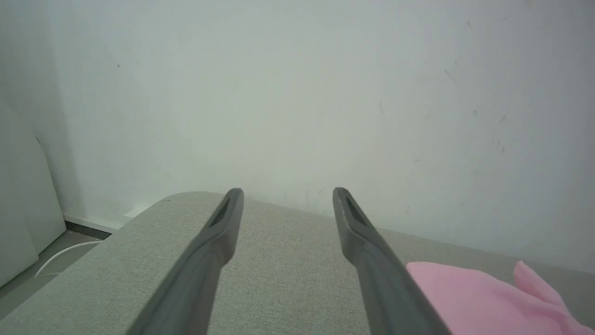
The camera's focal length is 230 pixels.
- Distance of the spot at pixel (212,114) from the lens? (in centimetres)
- 56.9 cm
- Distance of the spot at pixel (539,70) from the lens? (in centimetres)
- 44.4 cm
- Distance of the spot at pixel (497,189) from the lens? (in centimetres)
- 54.1 cm
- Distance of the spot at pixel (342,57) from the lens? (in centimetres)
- 48.8 cm
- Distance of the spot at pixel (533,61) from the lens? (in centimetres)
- 44.1 cm
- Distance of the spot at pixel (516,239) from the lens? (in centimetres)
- 57.9 cm
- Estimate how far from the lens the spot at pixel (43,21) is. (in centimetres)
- 53.3 cm
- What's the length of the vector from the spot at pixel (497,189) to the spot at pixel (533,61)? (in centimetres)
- 28.8 cm
